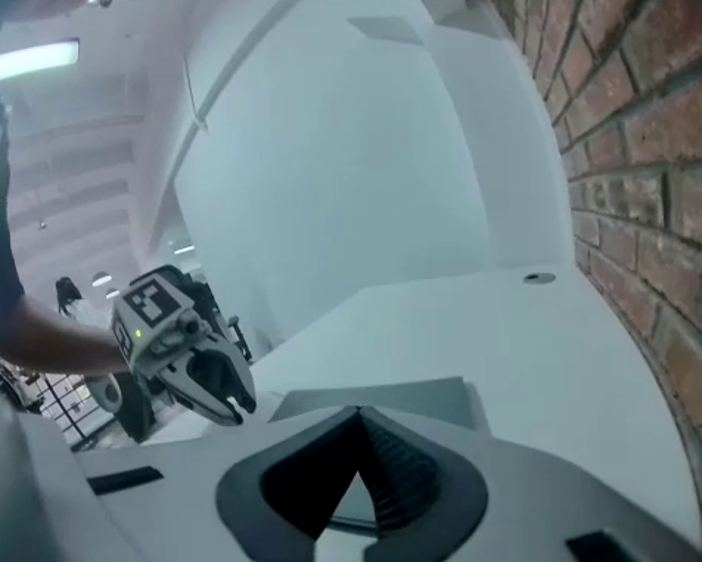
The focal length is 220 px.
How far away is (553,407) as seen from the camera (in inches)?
4.90

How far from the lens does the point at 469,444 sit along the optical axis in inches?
2.34

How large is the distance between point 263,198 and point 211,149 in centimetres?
66.8

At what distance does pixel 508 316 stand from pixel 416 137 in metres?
0.546

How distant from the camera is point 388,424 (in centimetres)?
8.1

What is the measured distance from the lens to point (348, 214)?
804 mm

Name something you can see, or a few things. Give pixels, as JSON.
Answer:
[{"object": "notebook", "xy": [434, 400]}]

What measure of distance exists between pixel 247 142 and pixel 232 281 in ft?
3.218

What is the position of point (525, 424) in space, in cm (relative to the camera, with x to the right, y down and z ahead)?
(13.8, 11.0, 12.4)

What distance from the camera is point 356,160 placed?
0.714m

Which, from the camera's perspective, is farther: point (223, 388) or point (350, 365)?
point (350, 365)

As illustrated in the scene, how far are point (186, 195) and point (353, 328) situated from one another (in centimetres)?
206.7

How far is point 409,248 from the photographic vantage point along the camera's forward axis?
693mm

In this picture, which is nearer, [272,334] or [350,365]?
[350,365]

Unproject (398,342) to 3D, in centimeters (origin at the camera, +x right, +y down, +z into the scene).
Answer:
(7.4, 9.6, 33.0)

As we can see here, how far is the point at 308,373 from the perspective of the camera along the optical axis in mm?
327

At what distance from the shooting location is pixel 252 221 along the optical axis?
1193 mm

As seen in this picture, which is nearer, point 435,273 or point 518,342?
point 518,342
